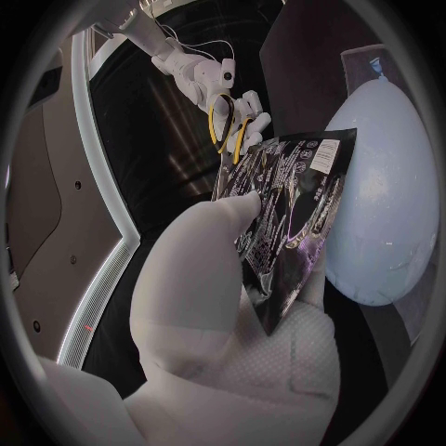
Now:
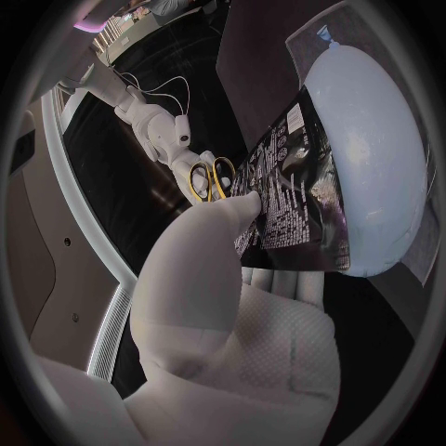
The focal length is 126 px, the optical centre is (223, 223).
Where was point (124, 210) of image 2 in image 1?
[139, 168]
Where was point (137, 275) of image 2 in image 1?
[140, 234]
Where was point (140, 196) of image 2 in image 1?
[157, 159]
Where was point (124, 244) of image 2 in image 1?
[133, 202]
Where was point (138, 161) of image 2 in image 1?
[162, 123]
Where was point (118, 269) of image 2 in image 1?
[123, 224]
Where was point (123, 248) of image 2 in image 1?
[131, 205]
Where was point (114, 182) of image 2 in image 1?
[134, 138]
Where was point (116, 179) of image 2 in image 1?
[136, 136]
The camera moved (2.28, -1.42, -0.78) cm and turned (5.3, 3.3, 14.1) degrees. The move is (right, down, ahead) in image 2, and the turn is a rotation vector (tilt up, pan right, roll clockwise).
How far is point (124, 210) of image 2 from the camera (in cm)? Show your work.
Same point in image 1: (139, 168)
Lens distortion: too large to triangulate
Estimated depth ≈ 107.7 cm
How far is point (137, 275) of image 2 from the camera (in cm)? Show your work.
Same point in image 1: (140, 234)
Lens distortion: too large to triangulate
Estimated depth ≈ 135.6 cm
